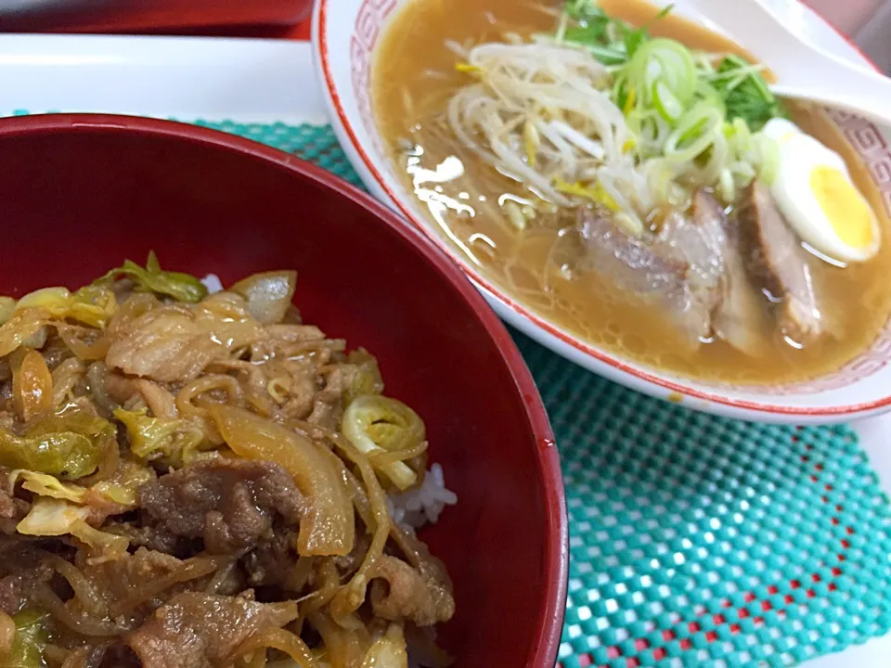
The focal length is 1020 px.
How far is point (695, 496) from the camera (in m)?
0.25
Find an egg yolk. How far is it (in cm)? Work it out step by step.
Pixel: (843, 206)
Edges: (818, 166), (867, 245)
Size in pixels = sqrt((867 - 818)^2 + (245 - 166)^2) = 93 px
Physical size ≈ 3.0 cm
Distance = focal length * physical size / size in pixels = 1020 * 3.0 / 93 = 32.9 cm
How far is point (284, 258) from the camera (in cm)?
24.2
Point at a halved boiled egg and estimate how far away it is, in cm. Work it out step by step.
Pixel: (821, 197)
Edges: (771, 121), (864, 260)
Size in pixels = sqrt((864 - 771)^2 + (260 - 121)^2) = 167 px
Physical size ≈ 5.3 cm
Distance = focal length * physical size / size in pixels = 1020 * 5.3 / 167 = 32.4 cm
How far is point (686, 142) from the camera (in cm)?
31.7
